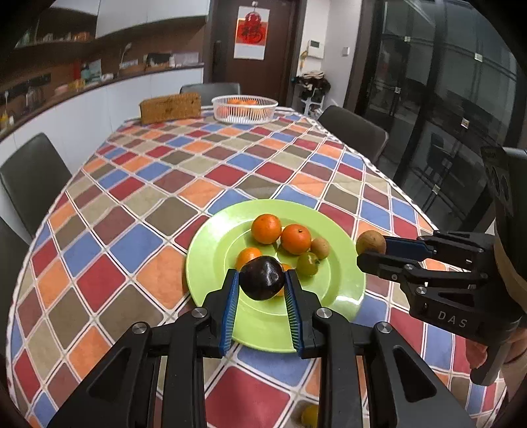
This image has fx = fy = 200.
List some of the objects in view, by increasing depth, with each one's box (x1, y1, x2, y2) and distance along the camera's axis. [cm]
orange tangerine: [235, 247, 263, 271], 22.2 cm
green plate: [186, 200, 365, 353], 22.6 cm
yellow-green small fruit: [296, 252, 320, 276], 22.8 cm
yellow-green small fruit: [310, 237, 331, 260], 25.0 cm
black chair: [319, 106, 388, 163], 61.2 cm
brown wicker basket: [140, 93, 201, 125], 64.9 cm
white plastic basket: [212, 95, 278, 125], 67.8 cm
black chair: [180, 83, 241, 106], 94.8 cm

